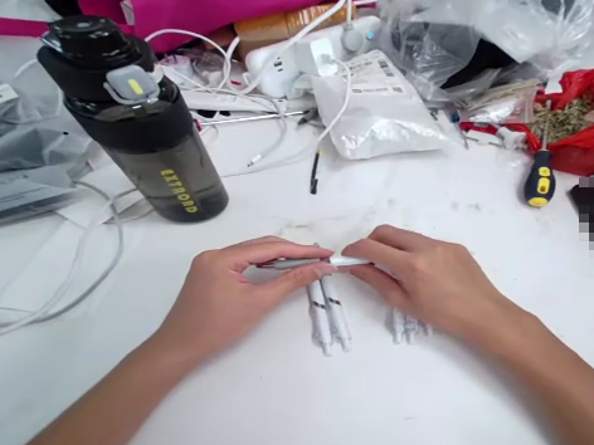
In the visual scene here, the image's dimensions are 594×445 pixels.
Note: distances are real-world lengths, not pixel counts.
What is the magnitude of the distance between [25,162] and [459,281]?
0.471 metres

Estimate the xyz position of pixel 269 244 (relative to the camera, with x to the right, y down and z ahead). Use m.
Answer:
(-0.019, 0.025, 0.325)

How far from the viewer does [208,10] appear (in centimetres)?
57.4

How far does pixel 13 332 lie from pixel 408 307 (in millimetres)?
336

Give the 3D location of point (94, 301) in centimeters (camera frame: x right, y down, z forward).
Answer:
(-17.8, 9.8, 39.3)

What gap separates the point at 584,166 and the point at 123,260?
0.549m

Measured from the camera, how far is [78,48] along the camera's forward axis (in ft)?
0.961

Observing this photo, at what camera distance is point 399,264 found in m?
0.283

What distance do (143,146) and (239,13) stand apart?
14.88 inches

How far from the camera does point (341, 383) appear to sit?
0.308 metres

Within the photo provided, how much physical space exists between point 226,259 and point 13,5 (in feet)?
2.233

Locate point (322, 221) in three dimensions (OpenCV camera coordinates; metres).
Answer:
(0.031, 0.000, 0.440)

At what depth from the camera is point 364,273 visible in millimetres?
332

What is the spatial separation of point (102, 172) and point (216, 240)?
188 millimetres

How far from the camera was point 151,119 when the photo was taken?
13.79 inches

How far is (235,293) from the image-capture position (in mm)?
299

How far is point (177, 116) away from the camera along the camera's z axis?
1.165ft

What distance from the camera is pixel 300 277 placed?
31.9cm
